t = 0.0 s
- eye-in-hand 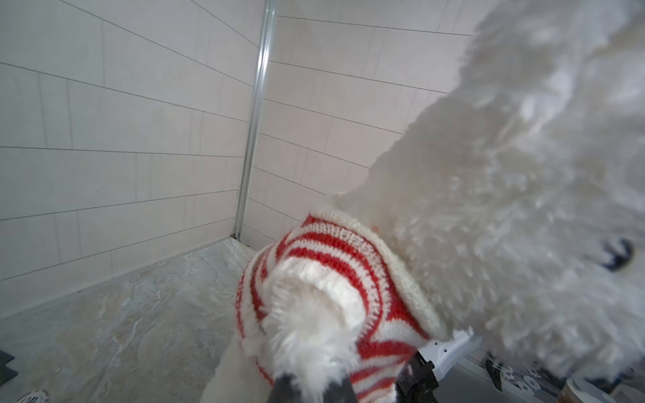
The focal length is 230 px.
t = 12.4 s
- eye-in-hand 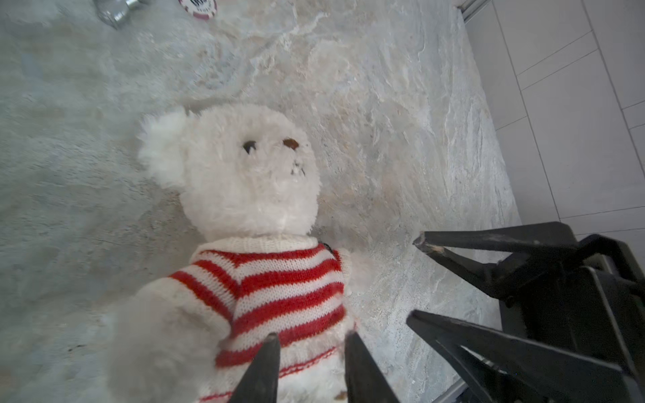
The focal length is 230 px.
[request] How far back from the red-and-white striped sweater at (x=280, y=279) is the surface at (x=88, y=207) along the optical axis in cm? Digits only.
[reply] 3.5
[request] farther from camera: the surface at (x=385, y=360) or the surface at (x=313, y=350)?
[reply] surface at (x=385, y=360)
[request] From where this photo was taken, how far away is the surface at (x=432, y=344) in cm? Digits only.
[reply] 13.5
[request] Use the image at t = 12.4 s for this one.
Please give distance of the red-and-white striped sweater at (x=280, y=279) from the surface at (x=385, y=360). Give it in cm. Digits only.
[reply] 22.0
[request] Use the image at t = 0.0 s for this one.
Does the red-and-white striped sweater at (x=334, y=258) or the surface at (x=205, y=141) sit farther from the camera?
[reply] surface at (x=205, y=141)
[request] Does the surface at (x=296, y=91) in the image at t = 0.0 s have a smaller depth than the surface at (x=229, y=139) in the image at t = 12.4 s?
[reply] No.
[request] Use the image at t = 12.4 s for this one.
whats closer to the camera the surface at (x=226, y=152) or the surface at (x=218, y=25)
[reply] surface at (x=226, y=152)
